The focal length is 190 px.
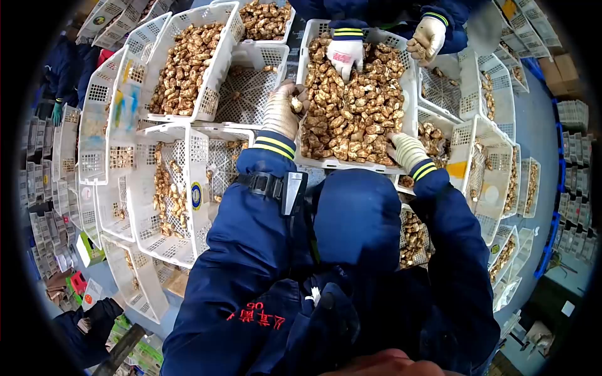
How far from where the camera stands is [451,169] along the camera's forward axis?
0.611 m

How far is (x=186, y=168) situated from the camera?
47.0 cm

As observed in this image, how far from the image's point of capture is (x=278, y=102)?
1.001 ft

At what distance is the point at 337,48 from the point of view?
0.421m

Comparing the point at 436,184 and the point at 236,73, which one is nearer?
the point at 436,184

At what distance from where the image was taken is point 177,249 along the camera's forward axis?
589 mm

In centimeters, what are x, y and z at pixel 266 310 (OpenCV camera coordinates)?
(-5.3, 14.5, 18.4)

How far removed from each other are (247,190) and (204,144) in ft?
1.443

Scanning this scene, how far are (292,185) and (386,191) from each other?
0.546 feet

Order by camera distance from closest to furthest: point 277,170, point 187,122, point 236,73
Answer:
point 277,170 → point 187,122 → point 236,73

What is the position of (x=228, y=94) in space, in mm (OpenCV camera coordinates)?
(-388, -427, 760)

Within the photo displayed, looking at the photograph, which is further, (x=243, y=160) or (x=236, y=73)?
(x=236, y=73)

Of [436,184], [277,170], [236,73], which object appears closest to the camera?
[277,170]

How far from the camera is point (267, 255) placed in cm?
27.4

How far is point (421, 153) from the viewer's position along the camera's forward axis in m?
0.424

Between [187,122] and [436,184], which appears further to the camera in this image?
[187,122]

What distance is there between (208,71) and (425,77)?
0.982 m

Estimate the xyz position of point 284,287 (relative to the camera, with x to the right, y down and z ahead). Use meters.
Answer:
(-0.036, 0.140, 0.236)

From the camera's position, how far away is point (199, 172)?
22.82 inches

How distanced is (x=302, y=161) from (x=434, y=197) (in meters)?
0.335

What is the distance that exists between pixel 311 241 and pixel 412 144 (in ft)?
1.126

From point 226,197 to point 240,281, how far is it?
133mm

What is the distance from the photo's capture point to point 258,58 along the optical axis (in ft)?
2.171
